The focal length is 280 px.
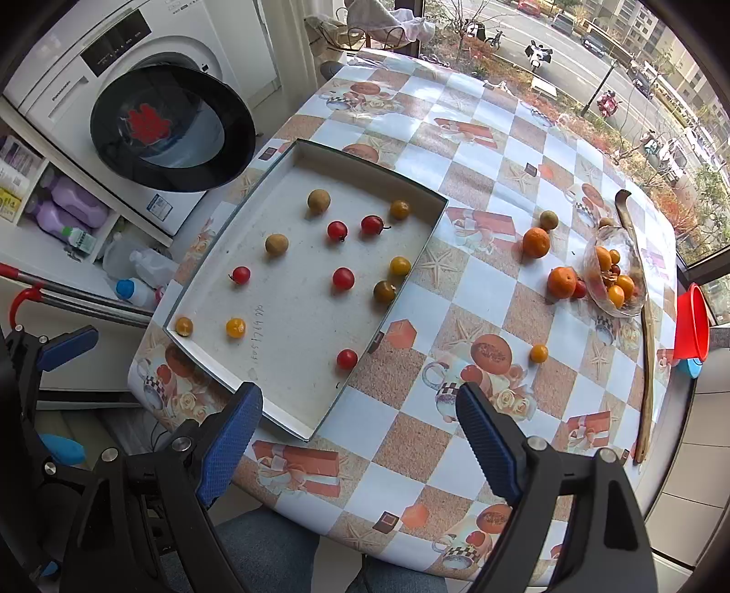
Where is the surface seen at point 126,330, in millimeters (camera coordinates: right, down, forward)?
(-682, 54, 615)

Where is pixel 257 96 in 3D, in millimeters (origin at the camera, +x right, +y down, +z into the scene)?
(-503, -1071, 1024)

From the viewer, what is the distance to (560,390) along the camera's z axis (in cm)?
26.5

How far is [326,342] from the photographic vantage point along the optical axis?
286mm

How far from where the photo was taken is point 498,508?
0.240 m

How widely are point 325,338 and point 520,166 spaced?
0.371 m

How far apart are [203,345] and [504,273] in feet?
1.190

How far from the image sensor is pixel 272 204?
0.323m

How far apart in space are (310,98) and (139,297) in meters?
0.756

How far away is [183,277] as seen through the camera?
314mm

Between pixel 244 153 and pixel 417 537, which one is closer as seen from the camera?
pixel 417 537

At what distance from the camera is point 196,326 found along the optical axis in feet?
0.973

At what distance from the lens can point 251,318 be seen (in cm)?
29.3

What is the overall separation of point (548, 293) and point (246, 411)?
0.343 m

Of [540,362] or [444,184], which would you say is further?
[444,184]

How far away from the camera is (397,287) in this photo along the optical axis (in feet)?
0.969

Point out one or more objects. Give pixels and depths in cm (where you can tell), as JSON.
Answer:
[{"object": "shallow grey tray", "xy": [424, 237]}, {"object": "yellow tomato", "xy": [235, 327], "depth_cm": 27.6}, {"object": "red cup", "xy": [691, 329]}, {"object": "red tomato", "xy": [347, 359], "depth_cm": 27.0}]

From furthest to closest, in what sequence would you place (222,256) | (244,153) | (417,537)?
(244,153), (222,256), (417,537)
